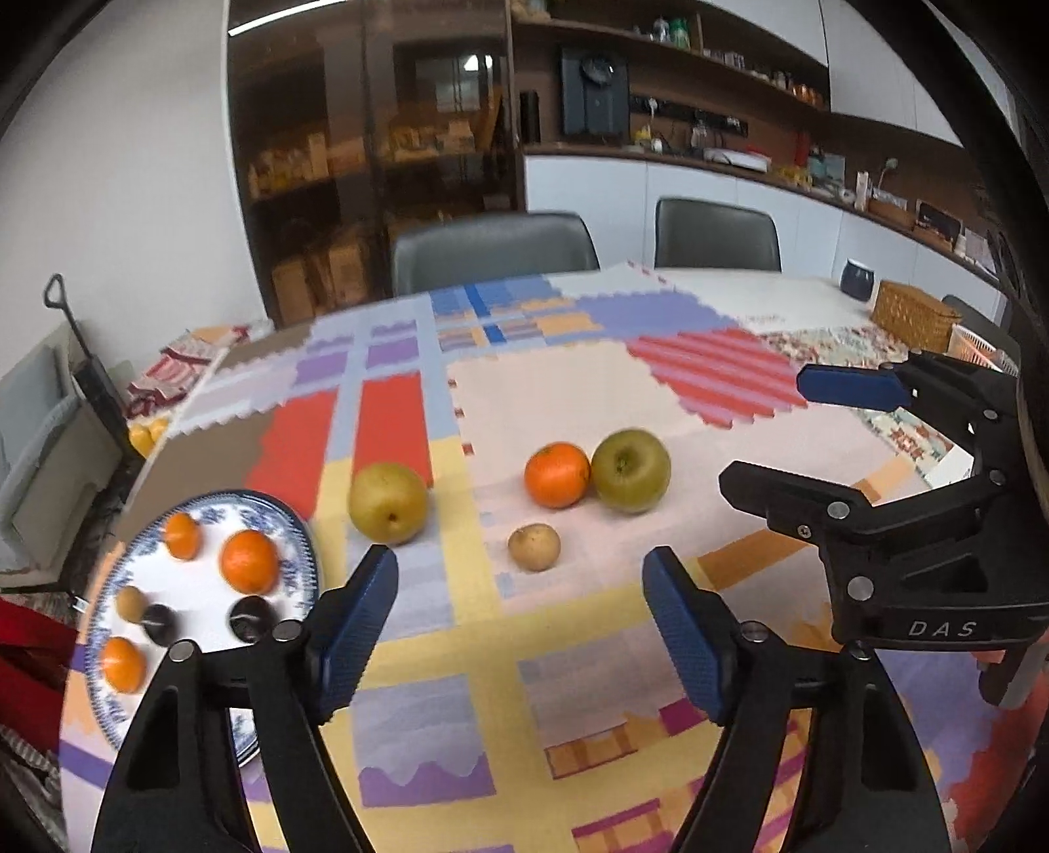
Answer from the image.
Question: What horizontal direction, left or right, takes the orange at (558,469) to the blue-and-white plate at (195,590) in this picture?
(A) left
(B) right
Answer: (A)

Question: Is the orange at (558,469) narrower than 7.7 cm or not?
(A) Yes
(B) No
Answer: (A)

